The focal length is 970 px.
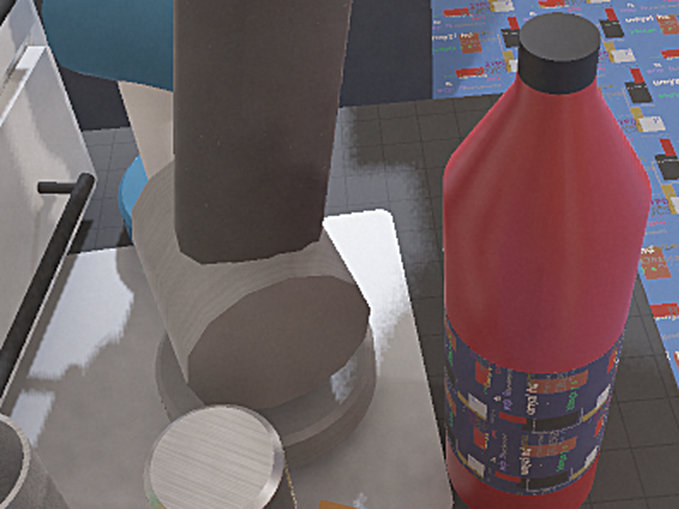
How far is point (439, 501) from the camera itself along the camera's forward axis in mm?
573

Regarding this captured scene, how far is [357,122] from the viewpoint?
2.608 feet

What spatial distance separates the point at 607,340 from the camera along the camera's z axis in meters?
0.439

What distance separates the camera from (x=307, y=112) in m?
0.438

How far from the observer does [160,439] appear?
1.558 feet

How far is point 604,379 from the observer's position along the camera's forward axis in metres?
0.466
